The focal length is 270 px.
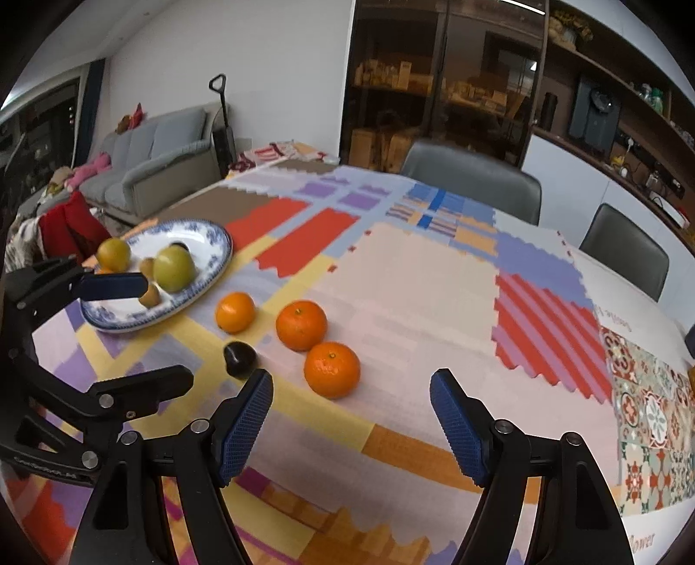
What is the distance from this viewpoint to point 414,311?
0.257 meters

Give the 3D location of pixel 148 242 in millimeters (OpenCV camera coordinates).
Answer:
(-288, -64, 309)

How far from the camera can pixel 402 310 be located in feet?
0.844

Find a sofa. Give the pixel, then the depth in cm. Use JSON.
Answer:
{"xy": [152, 152], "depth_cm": 184.8}

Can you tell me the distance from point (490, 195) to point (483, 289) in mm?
382

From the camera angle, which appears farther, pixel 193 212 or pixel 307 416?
pixel 193 212

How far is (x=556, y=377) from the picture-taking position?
19.9cm

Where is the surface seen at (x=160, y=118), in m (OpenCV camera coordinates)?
(-1.885, -1.701, 1.830)

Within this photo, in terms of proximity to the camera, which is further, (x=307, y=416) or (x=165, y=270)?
(x=165, y=270)

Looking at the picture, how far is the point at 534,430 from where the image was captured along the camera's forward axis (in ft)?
0.519

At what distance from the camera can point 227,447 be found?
0.213 feet

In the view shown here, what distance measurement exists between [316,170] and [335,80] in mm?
1166

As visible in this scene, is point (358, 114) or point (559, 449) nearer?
point (559, 449)

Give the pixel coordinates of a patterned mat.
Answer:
(648,413)

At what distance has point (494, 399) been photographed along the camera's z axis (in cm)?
18.4

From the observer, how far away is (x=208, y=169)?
5.901 feet

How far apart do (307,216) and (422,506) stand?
0.378 metres

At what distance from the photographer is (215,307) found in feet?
0.780

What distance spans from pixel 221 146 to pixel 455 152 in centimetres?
170.9
